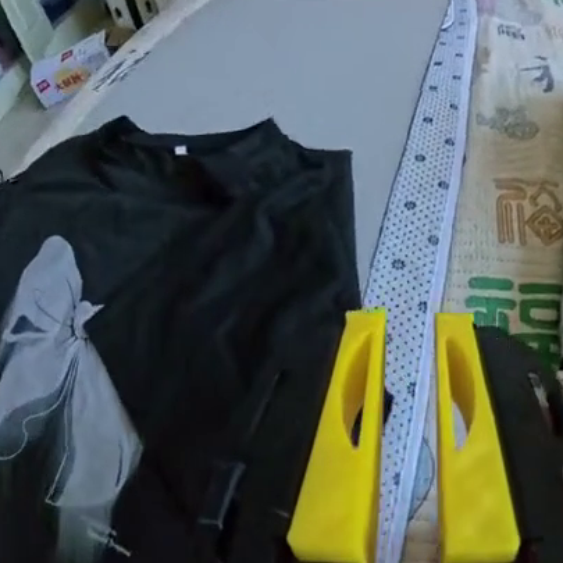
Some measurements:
[request] quick q: the spot at x=86, y=444 under 200 mm from the cam? Answer yes or no.
[reply] no
[request] Length of the straight line joining the spot at x=89, y=430 and the spot at x=109, y=513?
[reply] It's about 81 mm.
[request] How far does the camera sit from the spot at x=430, y=166?
[reply] The depth is 435 mm.
[request] Find the distance between the spot at x=89, y=430 and the camera.
[reply] About 359 mm from the camera.
[request] Give me the depth of the spot at x=107, y=331.
[reply] 409 mm or so.
[request] Find the distance between the spot at x=430, y=166 and the spot at x=107, y=331.
[reply] Roughly 403 mm in a straight line.
